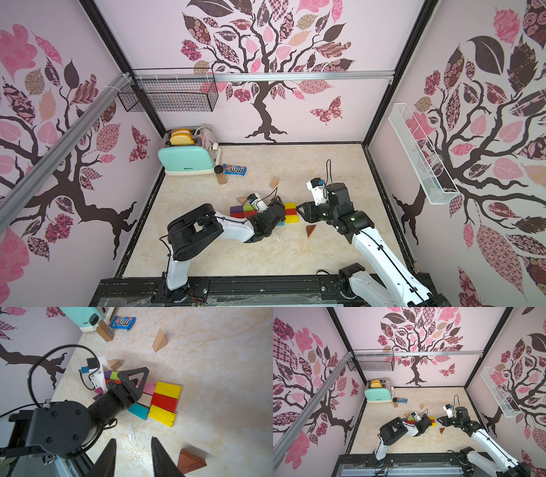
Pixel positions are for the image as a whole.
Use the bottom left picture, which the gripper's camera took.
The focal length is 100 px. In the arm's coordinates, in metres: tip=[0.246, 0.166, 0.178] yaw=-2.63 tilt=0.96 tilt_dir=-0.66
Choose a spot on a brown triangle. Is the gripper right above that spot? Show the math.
Brown triangle: pixel (190, 462)
Where the gripper would land: (167, 436)
Gap right in the image ≈ 0.041 m
Gap up in the image ≈ -0.038 m
Image right, in the arm's axes = (cos(yaw), sin(yaw)) = (cos(-2.63), sin(-2.63)) = (-0.872, -0.490)
Image up, in the arm's axes = (-sin(yaw), cos(yaw)) = (0.490, -0.872)
Move = gap right × image right + gap up × image up = 0.041 × (-0.872, -0.490) + (-0.038) × (0.490, -0.872) = (-0.054, 0.013) m
Goal = tip + move = (0.246, 0.166) + (-0.054, 0.013) = (0.192, 0.179) m
Distance to move = √((-0.054)² + 0.013²) = 0.056 m
Lined up (within 0.02 m)? 0.056 ≥ 0.02, so no
